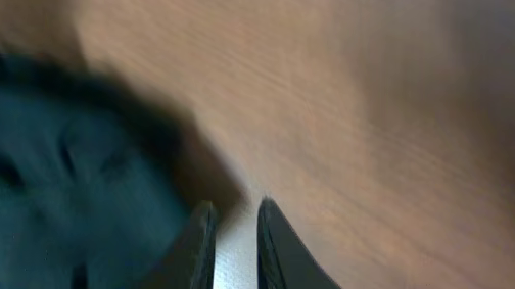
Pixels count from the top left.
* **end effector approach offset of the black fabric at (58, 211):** 15 centimetres
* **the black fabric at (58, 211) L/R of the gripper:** Left
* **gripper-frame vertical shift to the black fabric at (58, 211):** Down 13 centimetres
